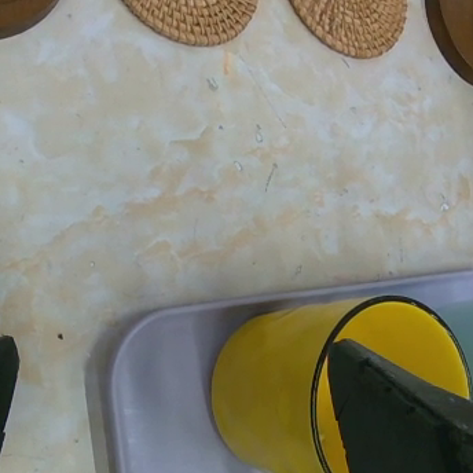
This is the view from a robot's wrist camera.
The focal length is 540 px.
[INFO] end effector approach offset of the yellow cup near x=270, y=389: 2.7 cm.
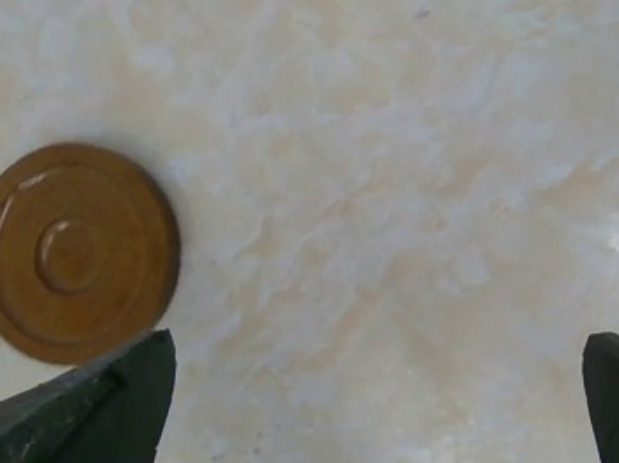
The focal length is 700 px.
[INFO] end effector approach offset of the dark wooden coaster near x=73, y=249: 13.9 cm.
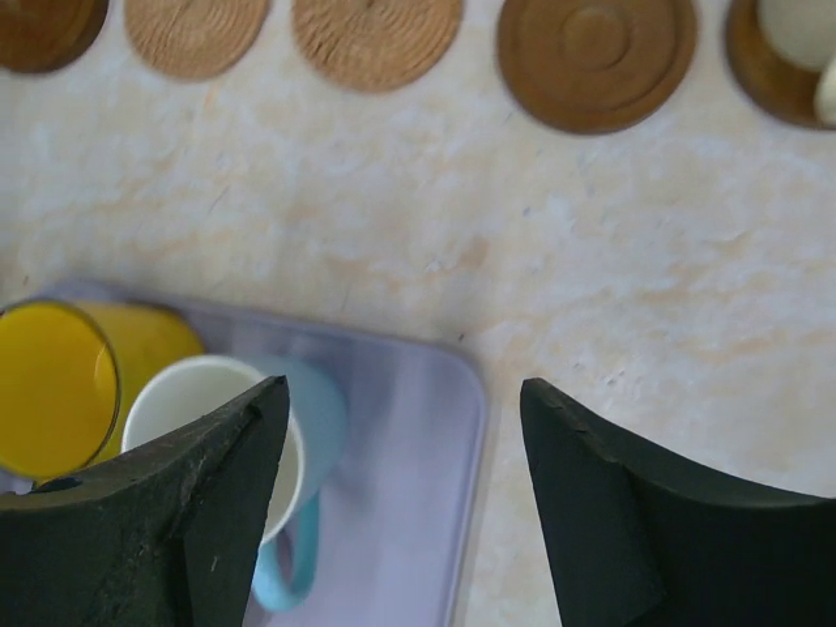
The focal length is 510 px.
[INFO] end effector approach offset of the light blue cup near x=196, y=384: 3.9 cm.
